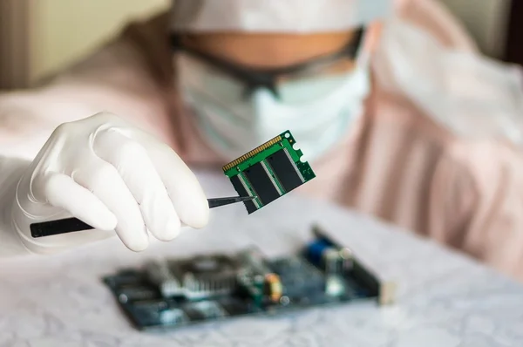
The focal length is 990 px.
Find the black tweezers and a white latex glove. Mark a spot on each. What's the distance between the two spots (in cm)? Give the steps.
Black tweezers: pixel (82, 226), depth: about 53.1 cm
White latex glove: pixel (107, 187), depth: about 52.9 cm
Difference across the image: about 2.5 cm
Depth difference = 53.1 - 52.9 = 0.2 cm
Distance = sqrt(difference across the image^2 + depth difference^2) = sqrt(2.5^2 + 0.2^2) = 2.5 cm
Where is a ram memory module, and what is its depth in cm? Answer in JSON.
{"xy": [268, 171], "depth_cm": 55.6}
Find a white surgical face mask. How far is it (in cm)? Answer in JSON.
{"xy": [269, 112], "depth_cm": 85.1}
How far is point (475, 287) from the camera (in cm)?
74.1
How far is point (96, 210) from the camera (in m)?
0.519
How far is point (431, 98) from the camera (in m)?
0.951
